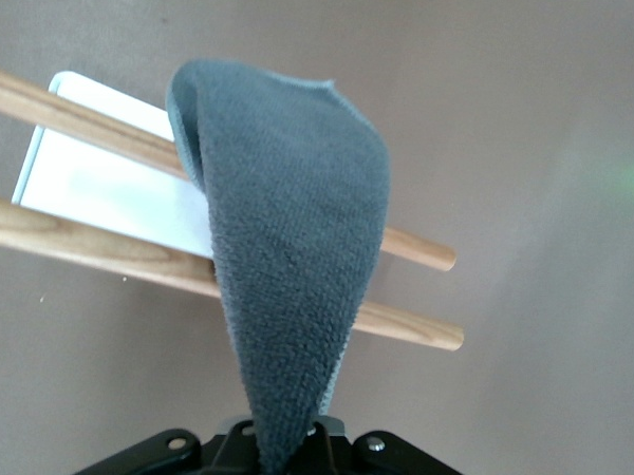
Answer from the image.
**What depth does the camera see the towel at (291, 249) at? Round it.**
It's roughly 0.12 m from the lens.

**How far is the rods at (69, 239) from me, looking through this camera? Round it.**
Looks like 0.14 m.

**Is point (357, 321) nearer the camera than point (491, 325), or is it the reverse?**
Point (357, 321) sits closer.

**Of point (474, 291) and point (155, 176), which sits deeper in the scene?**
Point (474, 291) sits farther back.

